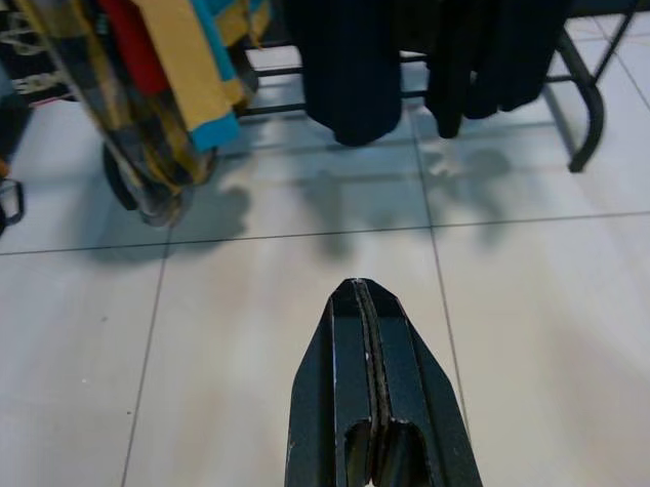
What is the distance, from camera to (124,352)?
0.835 meters

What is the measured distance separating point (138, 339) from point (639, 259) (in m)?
1.037

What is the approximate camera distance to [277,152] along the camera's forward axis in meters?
1.049

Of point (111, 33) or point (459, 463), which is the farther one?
point (111, 33)

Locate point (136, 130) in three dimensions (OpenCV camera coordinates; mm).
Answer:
(-306, -184, 668)

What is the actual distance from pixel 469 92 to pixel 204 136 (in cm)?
46.8

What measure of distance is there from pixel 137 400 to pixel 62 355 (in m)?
0.198

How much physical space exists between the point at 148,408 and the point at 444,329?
0.584 m

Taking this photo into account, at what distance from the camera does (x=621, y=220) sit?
89.3cm

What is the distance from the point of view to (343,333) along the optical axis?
82 mm

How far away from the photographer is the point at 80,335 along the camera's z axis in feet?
2.809

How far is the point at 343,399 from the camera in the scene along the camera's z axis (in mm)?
70

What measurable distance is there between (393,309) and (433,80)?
2.476 feet

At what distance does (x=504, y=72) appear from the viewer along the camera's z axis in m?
0.686

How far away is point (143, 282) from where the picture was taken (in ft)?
2.957

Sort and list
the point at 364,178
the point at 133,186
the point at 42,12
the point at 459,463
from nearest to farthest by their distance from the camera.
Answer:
the point at 459,463
the point at 42,12
the point at 133,186
the point at 364,178

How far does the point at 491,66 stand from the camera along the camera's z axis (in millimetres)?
670

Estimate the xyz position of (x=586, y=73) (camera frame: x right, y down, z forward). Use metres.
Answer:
(0.554, -0.360, 0.868)

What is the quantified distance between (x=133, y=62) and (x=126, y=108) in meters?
0.073

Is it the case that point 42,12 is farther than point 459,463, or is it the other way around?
point 42,12

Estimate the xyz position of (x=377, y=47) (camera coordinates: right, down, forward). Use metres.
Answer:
(0.080, -0.299, 0.625)

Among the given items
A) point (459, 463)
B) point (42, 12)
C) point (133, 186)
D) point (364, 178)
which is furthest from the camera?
point (364, 178)
